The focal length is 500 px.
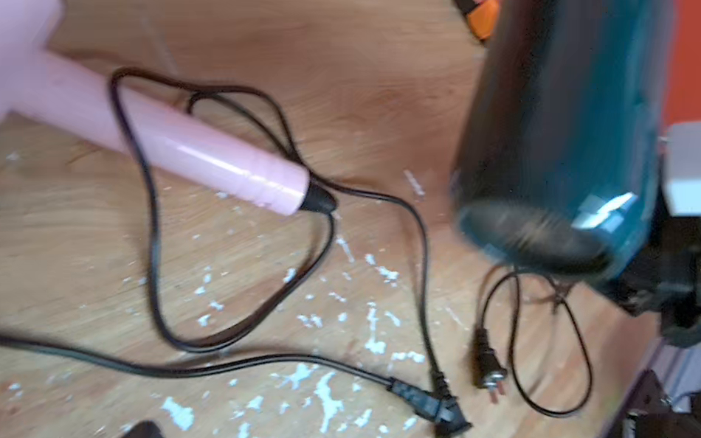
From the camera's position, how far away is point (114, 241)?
0.31 m

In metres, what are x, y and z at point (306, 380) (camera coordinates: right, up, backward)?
(-0.026, -0.099, -0.350)

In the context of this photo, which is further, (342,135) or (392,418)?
(342,135)

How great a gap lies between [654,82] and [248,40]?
316 mm

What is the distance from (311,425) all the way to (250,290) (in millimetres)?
91

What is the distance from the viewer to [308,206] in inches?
13.75

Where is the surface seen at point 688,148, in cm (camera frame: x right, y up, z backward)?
(15.7, 3.1, -21.0)

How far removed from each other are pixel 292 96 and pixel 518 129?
10.80 inches

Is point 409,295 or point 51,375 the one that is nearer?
point 51,375

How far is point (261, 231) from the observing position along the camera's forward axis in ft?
1.19

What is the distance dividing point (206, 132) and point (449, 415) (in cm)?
26.2

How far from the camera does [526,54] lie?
6.65 inches

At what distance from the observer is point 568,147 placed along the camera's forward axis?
0.15 m

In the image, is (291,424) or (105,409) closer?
(105,409)

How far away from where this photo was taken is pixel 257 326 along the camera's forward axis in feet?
1.12

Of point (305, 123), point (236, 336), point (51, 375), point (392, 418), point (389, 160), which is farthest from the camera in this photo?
point (389, 160)

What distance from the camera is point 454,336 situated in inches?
17.11

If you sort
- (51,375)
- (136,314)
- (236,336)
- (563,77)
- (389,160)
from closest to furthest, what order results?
(563,77) → (51,375) → (136,314) → (236,336) → (389,160)

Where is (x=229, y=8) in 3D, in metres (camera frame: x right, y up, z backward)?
(-0.095, 0.160, -0.397)

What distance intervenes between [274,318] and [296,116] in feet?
0.50

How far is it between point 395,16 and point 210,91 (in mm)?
240

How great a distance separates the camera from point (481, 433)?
420mm

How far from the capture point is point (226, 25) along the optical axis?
0.39 m
